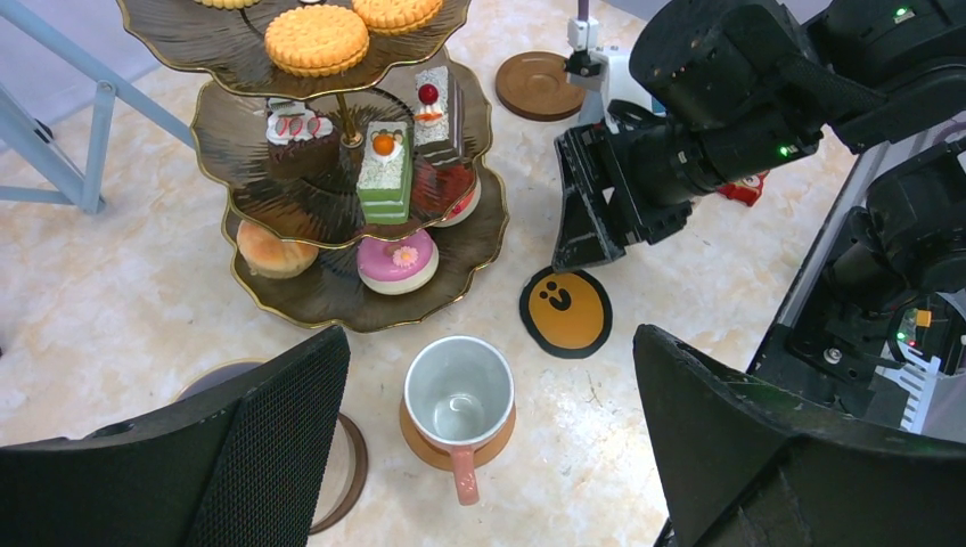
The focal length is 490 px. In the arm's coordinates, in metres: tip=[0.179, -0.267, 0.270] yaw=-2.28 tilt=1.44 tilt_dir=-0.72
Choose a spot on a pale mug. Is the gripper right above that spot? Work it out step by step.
Pale mug: pixel (457, 390)
Spot straight below the gripper: (479, 484)
Offset right in the picture ~ -0.018 m
Offset up in the picture ~ 0.064 m
Picture right, in the arm's axes = (cos(yaw), sin(yaw)) = (cos(-2.28), sin(-2.28)) = (-0.651, -0.759)
Picture up, in the arm's axes = (-sin(yaw), cos(yaw)) = (0.759, -0.651)
Move = offset right * picture right + offset up * picture up = -0.018 * (-0.651, -0.759) + 0.064 * (0.759, -0.651) = (0.060, -0.028) m
Target = tip + move = (0.179, -0.267) + (0.060, -0.028) = (0.239, -0.295) m
Length of the move = sqrt(0.060**2 + (-0.028)**2) = 0.066 m
Lined up (within 0.02 m)? 0.066 >= 0.02, so no
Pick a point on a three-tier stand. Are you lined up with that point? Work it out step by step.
Three-tier stand: pixel (203, 39)
Spot straight below the gripper: (479, 484)
Offset right in the picture ~ -0.135 m
Offset up in the picture ~ 0.153 m
Picture right, in the arm's axes = (cos(yaw), sin(yaw)) = (cos(-2.28), sin(-2.28)) = (-0.651, -0.759)
Picture up, in the arm's axes = (-sin(yaw), cos(yaw)) = (0.759, -0.651)
Move = offset right * picture right + offset up * picture up = -0.135 * (-0.651, -0.759) + 0.153 * (0.759, -0.651) = (0.204, 0.003) m
Target = tip + move = (0.179, -0.267) + (0.204, 0.003) = (0.383, -0.264) m
Length of the move = sqrt(0.204**2 + 0.003**2) = 0.204 m
Lined up (within 0.02 m)? 0.204 >= 0.02, so no
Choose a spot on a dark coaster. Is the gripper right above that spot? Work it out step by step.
Dark coaster: pixel (565, 302)
Spot straight below the gripper: (479, 484)
Offset right in the picture ~ 0.075 m
Offset up in the picture ~ 0.152 m
Picture right, in the arm's axes = (cos(yaw), sin(yaw)) = (cos(-2.28), sin(-2.28)) = (-0.651, -0.759)
Picture up, in the arm's axes = (-sin(yaw), cos(yaw)) = (0.759, -0.651)
Move = offset right * picture right + offset up * picture up = 0.075 * (-0.651, -0.759) + 0.152 * (0.759, -0.651) = (0.067, -0.156) m
Target = tip + move = (0.179, -0.267) + (0.067, -0.156) = (0.246, -0.423) m
Length of the move = sqrt(0.067**2 + (-0.156)**2) = 0.170 m
Lined up (within 0.02 m)? 0.170 >= 0.02, so no
